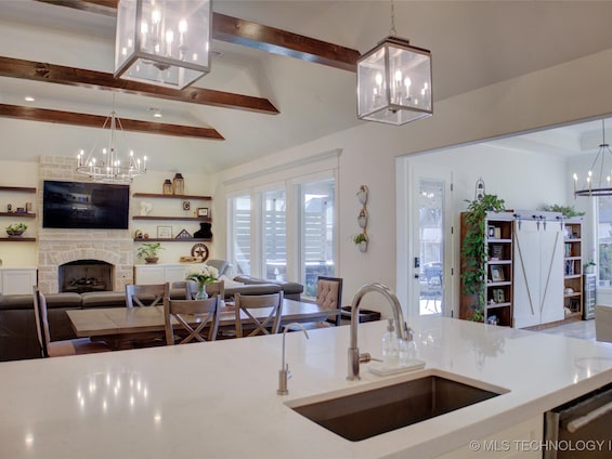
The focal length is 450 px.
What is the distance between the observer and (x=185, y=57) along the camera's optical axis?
201cm

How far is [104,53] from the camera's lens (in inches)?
236

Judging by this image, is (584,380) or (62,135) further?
(62,135)

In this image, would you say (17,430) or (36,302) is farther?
(36,302)

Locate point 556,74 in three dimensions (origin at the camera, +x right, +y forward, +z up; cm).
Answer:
(206, 367, 128)

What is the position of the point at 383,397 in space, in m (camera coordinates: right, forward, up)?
(0.28, 1.61, -0.60)

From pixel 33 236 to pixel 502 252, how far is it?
8286 mm

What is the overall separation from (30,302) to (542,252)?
22.6 feet

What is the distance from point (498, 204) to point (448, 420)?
5583 millimetres

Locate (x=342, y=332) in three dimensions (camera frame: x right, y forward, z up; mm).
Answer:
(193, 2364, -540)

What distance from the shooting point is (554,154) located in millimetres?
7886

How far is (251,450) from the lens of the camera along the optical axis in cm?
103

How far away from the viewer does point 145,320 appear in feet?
11.3

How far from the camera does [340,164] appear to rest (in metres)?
6.24

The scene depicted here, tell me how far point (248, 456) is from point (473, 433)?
605 mm

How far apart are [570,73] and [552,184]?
514 centimetres

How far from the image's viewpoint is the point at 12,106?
6.97 meters

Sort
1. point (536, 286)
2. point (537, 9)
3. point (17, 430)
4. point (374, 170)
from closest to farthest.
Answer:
point (17, 430) → point (537, 9) → point (374, 170) → point (536, 286)

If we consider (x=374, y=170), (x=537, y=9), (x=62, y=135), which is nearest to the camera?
(x=537, y=9)

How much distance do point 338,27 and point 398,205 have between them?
205cm

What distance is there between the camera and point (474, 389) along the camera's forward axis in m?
1.58

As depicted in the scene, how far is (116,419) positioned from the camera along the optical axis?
1.22 meters

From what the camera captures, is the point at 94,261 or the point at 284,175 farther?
the point at 94,261
